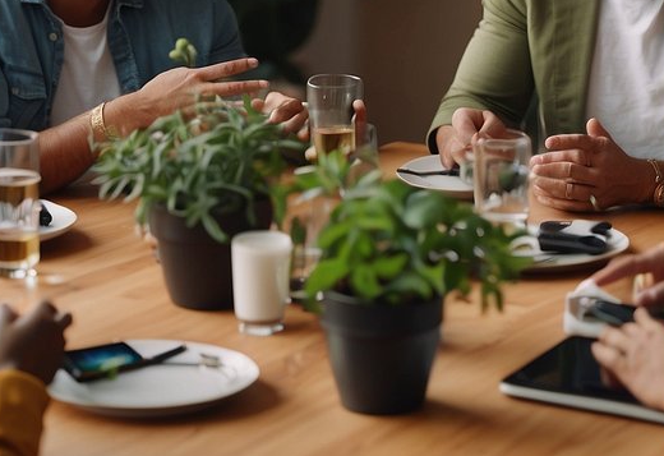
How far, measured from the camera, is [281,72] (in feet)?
15.2

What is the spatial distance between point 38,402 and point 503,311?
571mm

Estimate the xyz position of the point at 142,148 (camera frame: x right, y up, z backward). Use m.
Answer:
(-0.20, 0.08, -1.70)

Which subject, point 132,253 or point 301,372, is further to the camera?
point 132,253

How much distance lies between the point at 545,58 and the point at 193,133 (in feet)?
3.52

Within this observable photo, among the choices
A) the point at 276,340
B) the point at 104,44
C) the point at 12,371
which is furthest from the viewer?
the point at 104,44

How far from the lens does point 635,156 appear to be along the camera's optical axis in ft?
8.52

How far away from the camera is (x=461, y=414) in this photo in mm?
1471

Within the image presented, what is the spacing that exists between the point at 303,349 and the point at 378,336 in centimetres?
25

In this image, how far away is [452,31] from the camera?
559cm

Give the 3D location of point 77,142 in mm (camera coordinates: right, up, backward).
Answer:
(-365, 123, -2287)

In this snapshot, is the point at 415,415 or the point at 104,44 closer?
the point at 415,415

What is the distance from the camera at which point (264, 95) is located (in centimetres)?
219

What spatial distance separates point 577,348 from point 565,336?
0.23 feet

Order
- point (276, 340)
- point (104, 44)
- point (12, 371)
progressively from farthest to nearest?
point (104, 44) → point (276, 340) → point (12, 371)

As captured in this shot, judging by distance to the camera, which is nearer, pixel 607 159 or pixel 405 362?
pixel 405 362

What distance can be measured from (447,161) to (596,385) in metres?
0.94

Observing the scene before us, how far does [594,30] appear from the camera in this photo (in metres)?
2.64

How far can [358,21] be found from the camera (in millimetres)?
5672

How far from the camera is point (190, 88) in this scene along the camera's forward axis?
7.41 feet

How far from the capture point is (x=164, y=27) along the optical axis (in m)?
2.69

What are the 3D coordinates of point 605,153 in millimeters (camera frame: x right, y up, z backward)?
(375, 102, -2188)

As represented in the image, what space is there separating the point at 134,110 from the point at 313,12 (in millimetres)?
2343
